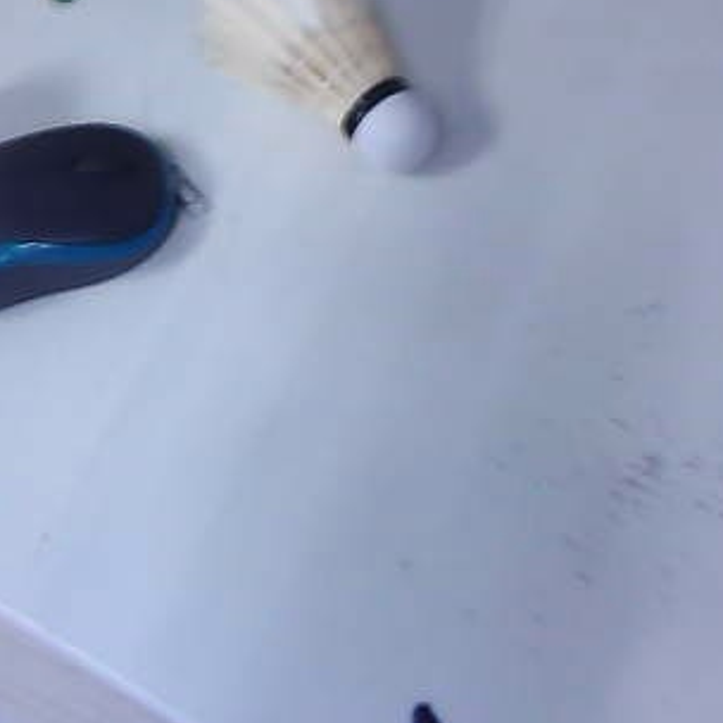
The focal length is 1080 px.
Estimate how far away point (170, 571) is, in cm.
30.9
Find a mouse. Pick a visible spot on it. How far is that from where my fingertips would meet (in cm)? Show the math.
Where the fingertips would meet: at (212, 721), depth: about 9.6 cm
Mouse: at (65, 208), depth: about 35.1 cm
Forward = object depth - fingertip depth = 35.1 - 9.6 = 25.5 cm
Right of the fingertips: about -7.2 cm
Down from the fingertips: about -6.7 cm
Distance = sqrt(forward^2 + right^2 + down^2) = sqrt(25.5^2 + (-7.2)^2 + (-6.7)^2) = 27.3 cm
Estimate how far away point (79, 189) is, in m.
0.35
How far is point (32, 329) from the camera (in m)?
0.37
